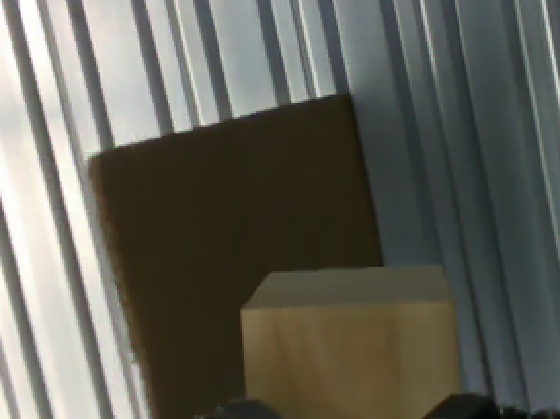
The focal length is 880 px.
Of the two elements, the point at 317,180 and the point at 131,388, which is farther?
the point at 131,388

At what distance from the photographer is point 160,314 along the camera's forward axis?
1.255 feet

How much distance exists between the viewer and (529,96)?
0.571 metres

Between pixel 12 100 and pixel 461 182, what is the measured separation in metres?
0.299

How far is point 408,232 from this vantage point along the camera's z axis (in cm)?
59.0

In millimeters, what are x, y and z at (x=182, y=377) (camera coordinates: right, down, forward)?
(-42, 72, 393)

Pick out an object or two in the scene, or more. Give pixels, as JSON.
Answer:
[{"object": "block", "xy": [346, 340]}]

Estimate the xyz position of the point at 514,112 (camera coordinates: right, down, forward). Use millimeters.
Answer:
(156, -65, 573)

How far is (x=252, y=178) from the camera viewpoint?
470mm

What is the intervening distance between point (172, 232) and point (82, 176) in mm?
220

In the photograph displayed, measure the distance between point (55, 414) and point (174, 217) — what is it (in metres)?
0.278

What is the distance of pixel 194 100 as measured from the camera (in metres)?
0.585

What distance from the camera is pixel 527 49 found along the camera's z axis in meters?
0.567

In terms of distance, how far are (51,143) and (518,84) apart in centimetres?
30.9

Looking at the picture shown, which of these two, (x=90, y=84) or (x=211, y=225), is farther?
(x=90, y=84)

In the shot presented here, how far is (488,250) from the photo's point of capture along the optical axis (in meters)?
0.588

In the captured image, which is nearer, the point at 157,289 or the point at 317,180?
the point at 157,289

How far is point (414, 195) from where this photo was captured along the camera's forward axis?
58.6 centimetres
